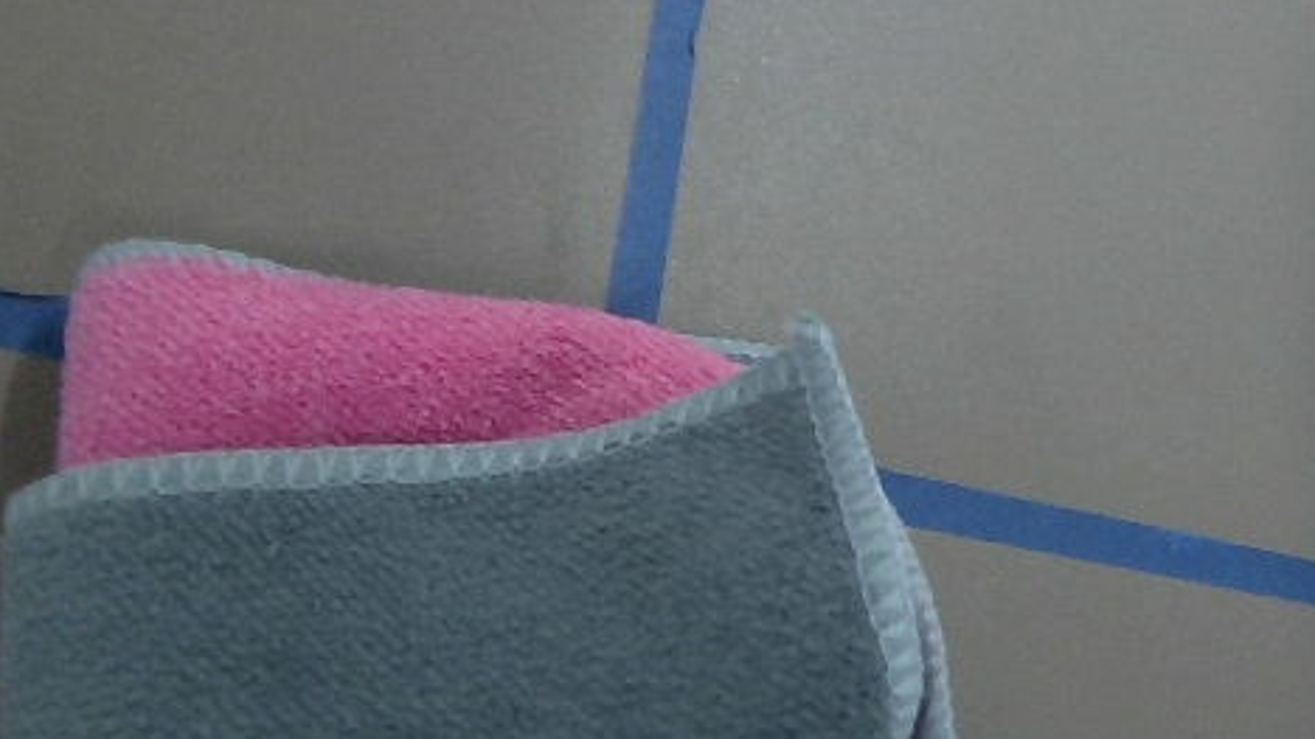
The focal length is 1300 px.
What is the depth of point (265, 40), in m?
0.23
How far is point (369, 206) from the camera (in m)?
0.23
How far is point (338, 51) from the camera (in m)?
0.23
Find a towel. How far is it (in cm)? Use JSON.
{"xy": [580, 672], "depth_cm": 17.4}
